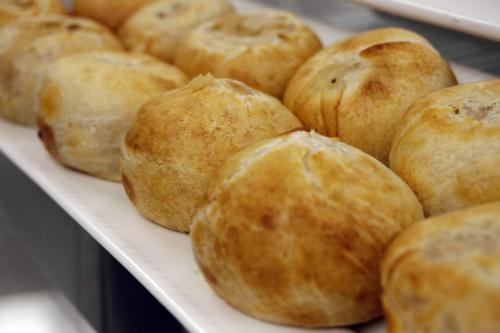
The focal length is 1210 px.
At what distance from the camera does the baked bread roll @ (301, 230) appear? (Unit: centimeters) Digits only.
45.1

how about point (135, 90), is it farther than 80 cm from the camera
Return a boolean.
false

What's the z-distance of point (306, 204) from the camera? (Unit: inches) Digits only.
17.8

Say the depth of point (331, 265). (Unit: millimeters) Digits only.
451

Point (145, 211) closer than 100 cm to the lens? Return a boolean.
true

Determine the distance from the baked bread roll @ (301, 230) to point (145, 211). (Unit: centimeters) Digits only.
12.6

